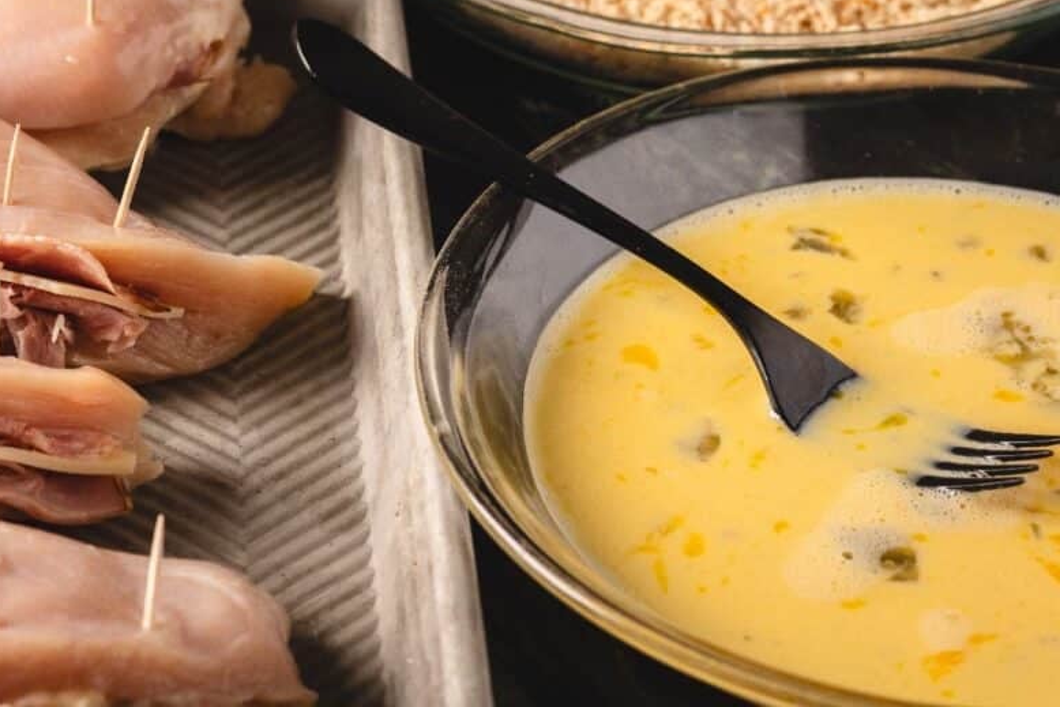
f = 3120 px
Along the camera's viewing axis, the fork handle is 69.7 centimeters out.
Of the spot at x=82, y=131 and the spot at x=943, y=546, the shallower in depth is the spot at x=943, y=546.
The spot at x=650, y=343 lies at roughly 68.2 centimeters from the camera.
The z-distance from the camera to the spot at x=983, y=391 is 66.6 centimeters.
